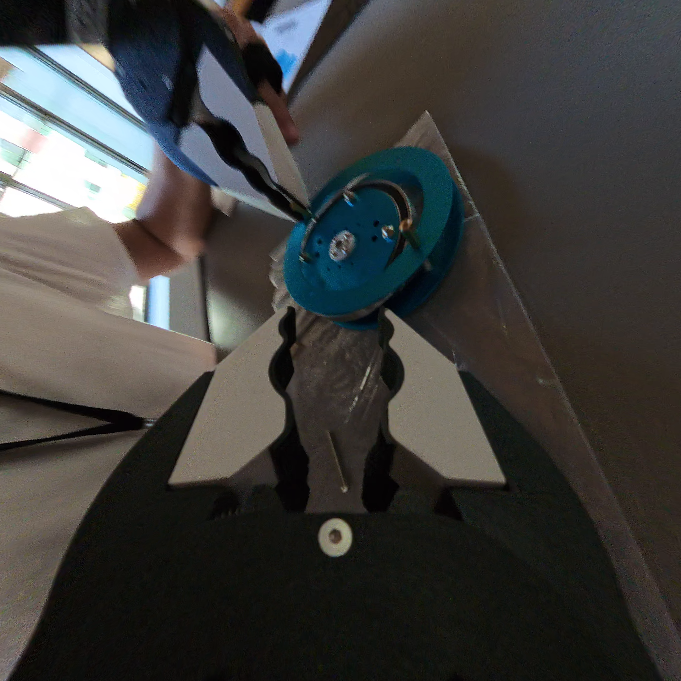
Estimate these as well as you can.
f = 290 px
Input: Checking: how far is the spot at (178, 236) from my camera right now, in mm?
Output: 421 mm
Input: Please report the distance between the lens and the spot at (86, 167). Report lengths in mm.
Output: 2611 mm
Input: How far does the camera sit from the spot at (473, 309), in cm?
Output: 14.7 cm
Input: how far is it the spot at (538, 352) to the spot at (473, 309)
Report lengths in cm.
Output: 3.6 cm
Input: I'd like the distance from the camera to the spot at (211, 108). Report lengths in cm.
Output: 18.7 cm
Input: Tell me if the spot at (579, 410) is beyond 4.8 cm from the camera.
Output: yes
